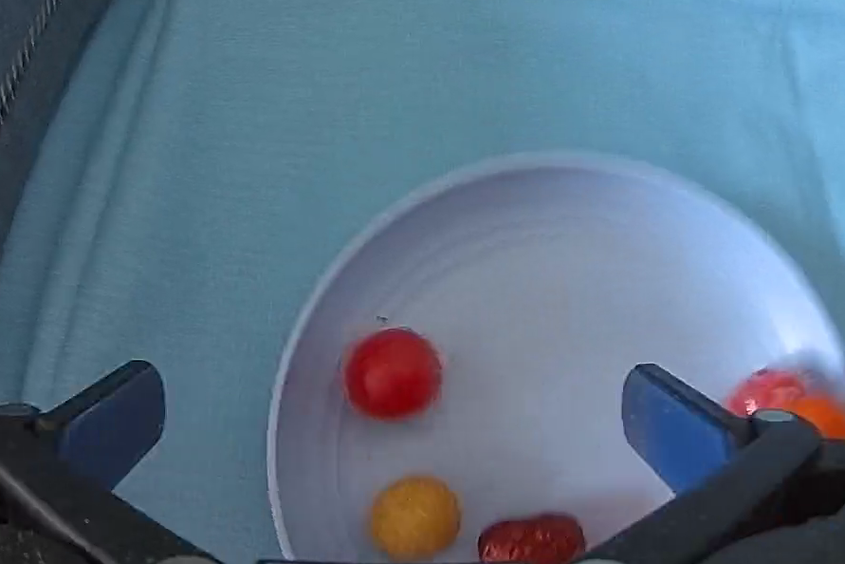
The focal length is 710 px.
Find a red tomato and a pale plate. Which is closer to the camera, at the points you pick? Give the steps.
Red tomato: at (393, 374), depth ≈ 20.0 cm
Pale plate: at (542, 230), depth ≈ 24.0 cm
Comparison: 20.0 < 24.0
Answer: red tomato
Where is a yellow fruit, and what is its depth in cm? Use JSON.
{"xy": [414, 517], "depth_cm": 18.5}
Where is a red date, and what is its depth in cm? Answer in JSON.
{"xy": [530, 543], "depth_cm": 18.3}
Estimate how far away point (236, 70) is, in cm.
27.6
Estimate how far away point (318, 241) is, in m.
0.242
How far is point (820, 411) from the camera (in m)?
0.176
